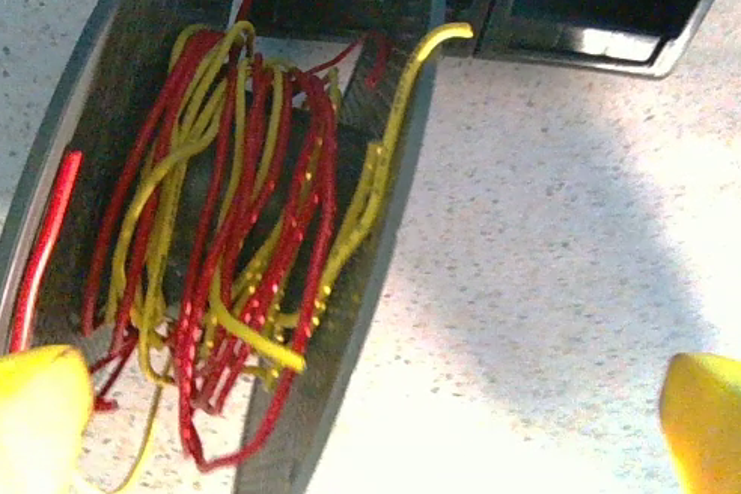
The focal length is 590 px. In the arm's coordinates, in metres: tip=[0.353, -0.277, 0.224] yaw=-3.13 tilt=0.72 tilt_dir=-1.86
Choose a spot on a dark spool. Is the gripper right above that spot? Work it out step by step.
Dark spool: at (139, 33)
Going straight down, the gripper lands at: (345, 367)
Gap right in the picture ≈ -0.045 m
Gap up in the picture ≈ 0.069 m
Picture right, in the arm's axes = (cos(yaw), sin(yaw)) = (cos(-3.13), sin(-3.13)) = (-1.000, -0.012)
Picture up, in the arm's axes = (-sin(yaw), cos(yaw)) = (0.012, -1.000)
Move = gap right × picture right + gap up × picture up = -0.045 × (-1.000, -0.012) + 0.069 × (0.012, -1.000) = (0.046, -0.068) m
Goal = tip + move = (0.353, -0.277) + (0.046, -0.068) = (0.399, -0.345) m
Length of the move = √(0.046² + (-0.068)²) = 0.082 m
Lined up (within 0.02 m)? 0.082 ≥ 0.02, so no
